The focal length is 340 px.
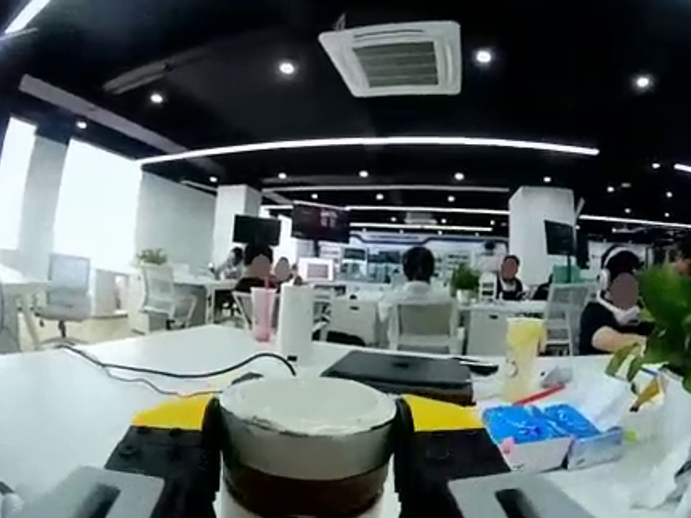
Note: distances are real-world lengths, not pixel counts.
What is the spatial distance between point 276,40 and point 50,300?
10.020 ft

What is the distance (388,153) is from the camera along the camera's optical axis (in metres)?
4.75

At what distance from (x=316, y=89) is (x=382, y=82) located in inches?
35.27

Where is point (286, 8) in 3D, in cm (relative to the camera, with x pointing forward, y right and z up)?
(199.4, -38.2, 186.6)

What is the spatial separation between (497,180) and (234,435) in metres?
5.79

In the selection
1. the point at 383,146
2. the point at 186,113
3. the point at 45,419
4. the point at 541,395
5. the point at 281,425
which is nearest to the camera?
the point at 281,425

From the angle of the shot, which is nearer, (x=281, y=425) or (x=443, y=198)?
(x=281, y=425)

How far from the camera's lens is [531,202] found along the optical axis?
4.83 meters

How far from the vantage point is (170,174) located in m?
5.45

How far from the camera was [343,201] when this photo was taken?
19.486ft

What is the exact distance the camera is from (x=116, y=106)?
3.12m

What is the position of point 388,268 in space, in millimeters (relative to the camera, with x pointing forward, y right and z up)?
(5481, 706, -156)

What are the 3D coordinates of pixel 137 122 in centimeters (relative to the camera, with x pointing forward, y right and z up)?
(352.1, -265.9, 177.8)

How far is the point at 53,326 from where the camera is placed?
7.862ft

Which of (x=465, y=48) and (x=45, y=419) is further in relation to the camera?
(x=465, y=48)

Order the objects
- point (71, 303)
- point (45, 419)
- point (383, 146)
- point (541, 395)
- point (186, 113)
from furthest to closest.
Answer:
point (383, 146), point (186, 113), point (71, 303), point (541, 395), point (45, 419)

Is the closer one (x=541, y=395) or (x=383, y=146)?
(x=541, y=395)

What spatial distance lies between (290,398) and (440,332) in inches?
90.15

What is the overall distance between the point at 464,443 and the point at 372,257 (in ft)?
18.11

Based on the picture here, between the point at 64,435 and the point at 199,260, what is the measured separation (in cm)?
633.2

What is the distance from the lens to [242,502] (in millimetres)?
83

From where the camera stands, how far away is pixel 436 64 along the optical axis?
7.266ft

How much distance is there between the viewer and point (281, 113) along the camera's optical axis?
3700 millimetres
